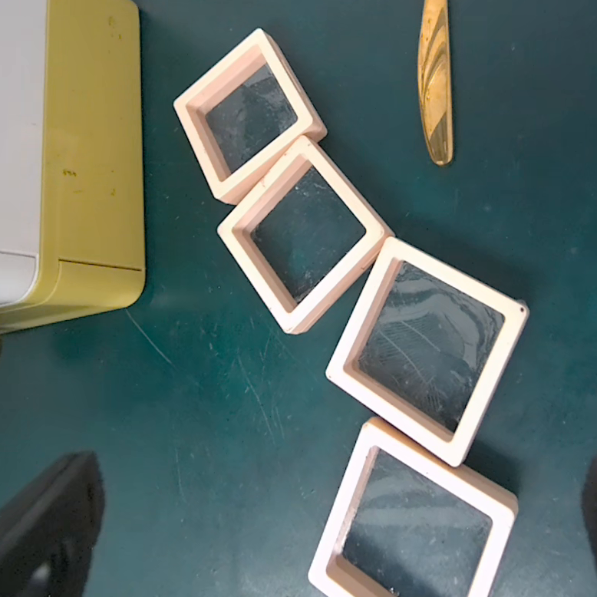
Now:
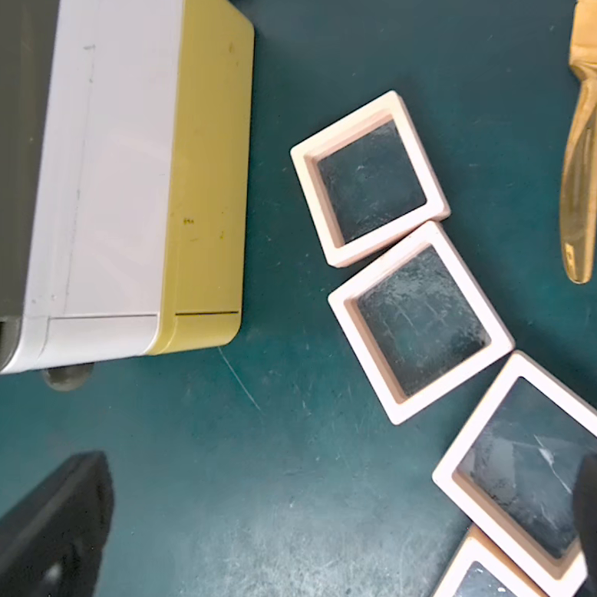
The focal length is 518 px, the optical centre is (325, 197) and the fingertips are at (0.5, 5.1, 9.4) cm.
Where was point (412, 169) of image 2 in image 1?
[283, 94]
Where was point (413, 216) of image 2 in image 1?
[286, 135]
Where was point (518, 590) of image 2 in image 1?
[414, 462]
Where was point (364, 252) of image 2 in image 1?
[246, 179]
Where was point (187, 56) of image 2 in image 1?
[57, 21]
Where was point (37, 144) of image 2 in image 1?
out of view
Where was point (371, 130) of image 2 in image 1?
[248, 73]
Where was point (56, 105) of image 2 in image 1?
out of view
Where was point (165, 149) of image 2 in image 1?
[36, 103]
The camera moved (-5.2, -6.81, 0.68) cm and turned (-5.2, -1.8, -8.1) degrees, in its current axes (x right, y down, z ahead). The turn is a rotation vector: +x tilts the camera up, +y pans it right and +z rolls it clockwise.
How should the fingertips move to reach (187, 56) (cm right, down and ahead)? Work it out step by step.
Match in image 1: (57, 21)
Lens distortion: small
Without the rotation = (57, 21) rotated by (5.2, 1.8, 8.1) degrees = (99, -66)
Shift in y = -66 - 56 = -122 px
Pixels from centre = -66 - 197 = -263 px
Depth = (focal length · move down - pixels from centre · move ahead) / shift = (518 · (-6.81) - (-263) · 0.68) / (-122) = (-3527.58 - (-178.84)) / (-122) = -3348.74 / (-122) = 27.4 cm
Right of the camera ≈ -7.3 cm
Down from the camera ≈ -7.0 cm
From the fingertips = (right, down, depth) - fingertips = (-7.3, -7.0, 27.4) - (0.5, 5.1, 9.4) = (-7.8, -12.1, 18.0) cm
Would closing now pinch that exact spot? no
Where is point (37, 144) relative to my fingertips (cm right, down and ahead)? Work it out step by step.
Match in image 1: out of view, so can't triangulate
Depth by eye ≈ 19.2 cm
Right of the camera ≈ -10.7 cm
Down from the camera ≈ -1.8 cm
From the fingertips = (right, down, depth) - fingertips = (-10.7, -1.8, 19.2) - (0.5, 5.1, 9.4) = (-11.2, -6.9, 9.8) cm
Would closing now pinch that exact spot? no
